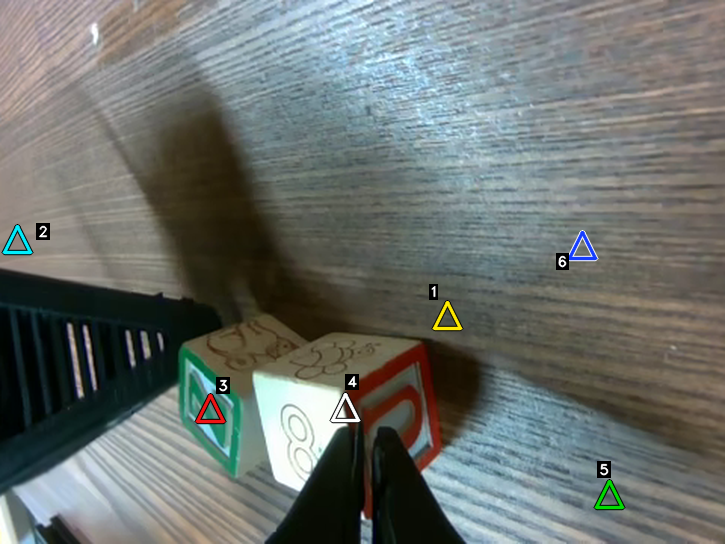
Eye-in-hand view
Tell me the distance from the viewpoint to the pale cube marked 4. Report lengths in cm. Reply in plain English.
Somewhere near 9.4 centimeters.
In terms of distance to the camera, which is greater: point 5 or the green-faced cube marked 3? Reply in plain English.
The green-faced cube marked 3 is more distant.
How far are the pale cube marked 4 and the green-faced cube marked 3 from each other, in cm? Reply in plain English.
It's about 5.3 centimeters.
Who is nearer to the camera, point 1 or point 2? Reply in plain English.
point 1
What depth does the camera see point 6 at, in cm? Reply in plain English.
Roughly 8.6 centimeters.
